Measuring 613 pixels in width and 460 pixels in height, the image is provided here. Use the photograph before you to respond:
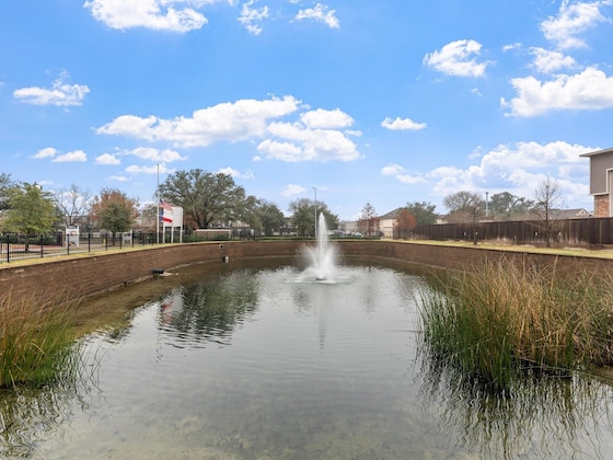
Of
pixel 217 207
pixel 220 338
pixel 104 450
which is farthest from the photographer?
pixel 217 207

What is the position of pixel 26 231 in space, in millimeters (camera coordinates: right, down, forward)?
(-17456, 112, 24945)

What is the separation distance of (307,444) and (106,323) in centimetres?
955

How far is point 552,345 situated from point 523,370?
2.35ft

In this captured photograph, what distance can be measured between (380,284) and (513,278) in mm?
14999

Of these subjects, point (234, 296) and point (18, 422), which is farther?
point (234, 296)

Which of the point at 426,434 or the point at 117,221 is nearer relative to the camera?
the point at 426,434

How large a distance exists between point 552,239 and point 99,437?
29.3 meters

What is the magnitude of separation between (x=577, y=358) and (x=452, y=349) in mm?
2240

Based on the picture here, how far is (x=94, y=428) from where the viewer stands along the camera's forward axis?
571 centimetres

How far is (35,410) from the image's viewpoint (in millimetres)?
6110

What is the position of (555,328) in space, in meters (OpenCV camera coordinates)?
(4.44, 1.75, 7.14)

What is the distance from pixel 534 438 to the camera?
5.43 m

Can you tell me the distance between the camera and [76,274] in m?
16.7

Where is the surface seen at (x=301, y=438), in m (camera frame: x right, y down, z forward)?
(-0.07, 2.86, 5.49)

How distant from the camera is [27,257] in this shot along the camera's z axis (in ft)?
56.5

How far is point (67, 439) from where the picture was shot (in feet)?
17.7

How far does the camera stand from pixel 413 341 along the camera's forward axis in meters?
10.5

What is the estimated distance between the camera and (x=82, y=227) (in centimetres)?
6586

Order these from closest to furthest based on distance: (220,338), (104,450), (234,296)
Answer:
(104,450), (220,338), (234,296)

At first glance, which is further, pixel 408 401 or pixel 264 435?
pixel 408 401

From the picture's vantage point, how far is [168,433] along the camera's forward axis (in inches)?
222

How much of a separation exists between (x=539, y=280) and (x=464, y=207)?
76.2m
